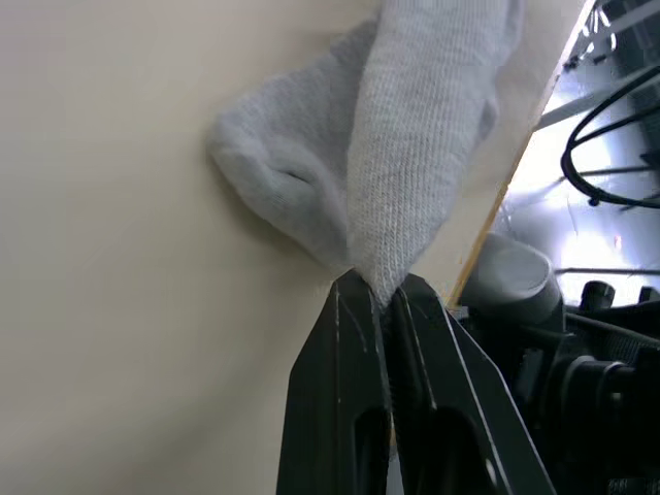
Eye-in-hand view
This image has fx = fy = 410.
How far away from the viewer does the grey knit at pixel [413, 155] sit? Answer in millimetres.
87 mm
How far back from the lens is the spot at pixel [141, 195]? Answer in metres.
0.113 m
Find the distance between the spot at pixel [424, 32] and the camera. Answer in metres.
0.109 m
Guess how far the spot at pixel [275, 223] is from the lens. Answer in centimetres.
12.4 cm
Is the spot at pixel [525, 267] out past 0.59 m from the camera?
nope
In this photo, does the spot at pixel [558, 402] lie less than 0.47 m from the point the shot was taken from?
yep
